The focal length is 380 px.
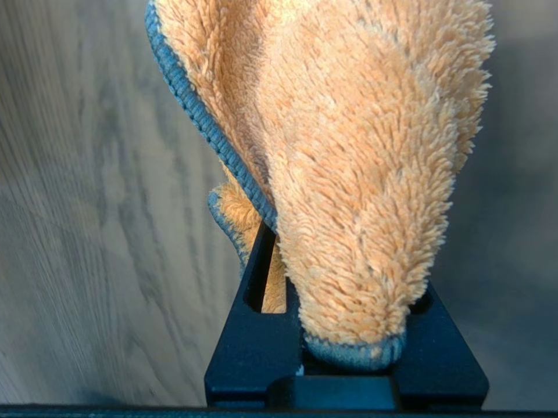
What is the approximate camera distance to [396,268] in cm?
6.5

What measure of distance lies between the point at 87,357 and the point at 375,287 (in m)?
0.399

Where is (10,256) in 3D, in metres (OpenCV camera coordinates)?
(-0.250, 0.045, 0.353)

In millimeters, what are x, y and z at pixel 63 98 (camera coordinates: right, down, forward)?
(-116, -60, 204)

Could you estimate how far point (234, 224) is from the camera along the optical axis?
0.115 metres

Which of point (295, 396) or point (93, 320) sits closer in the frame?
point (295, 396)

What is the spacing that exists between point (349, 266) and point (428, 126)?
28mm

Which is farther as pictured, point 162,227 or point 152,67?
point 162,227

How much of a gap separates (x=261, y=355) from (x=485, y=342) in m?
0.110

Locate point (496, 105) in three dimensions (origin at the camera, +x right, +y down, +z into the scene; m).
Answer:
(0.062, -0.030, 0.103)

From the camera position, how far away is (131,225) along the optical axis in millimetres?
225

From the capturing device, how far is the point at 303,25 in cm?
6.6

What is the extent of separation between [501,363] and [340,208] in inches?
4.79

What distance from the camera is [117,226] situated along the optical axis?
23.4cm

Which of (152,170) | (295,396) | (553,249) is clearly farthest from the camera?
(152,170)

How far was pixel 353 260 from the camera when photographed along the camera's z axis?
65mm

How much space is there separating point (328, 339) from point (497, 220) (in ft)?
0.268

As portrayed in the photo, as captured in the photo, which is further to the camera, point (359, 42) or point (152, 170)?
point (152, 170)

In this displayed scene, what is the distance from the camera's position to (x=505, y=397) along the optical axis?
0.473ft

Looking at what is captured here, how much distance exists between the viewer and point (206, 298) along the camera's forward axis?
221 mm

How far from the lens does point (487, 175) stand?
0.369ft

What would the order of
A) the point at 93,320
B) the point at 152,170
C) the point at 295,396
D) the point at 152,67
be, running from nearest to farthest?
the point at 295,396 → the point at 152,67 → the point at 152,170 → the point at 93,320
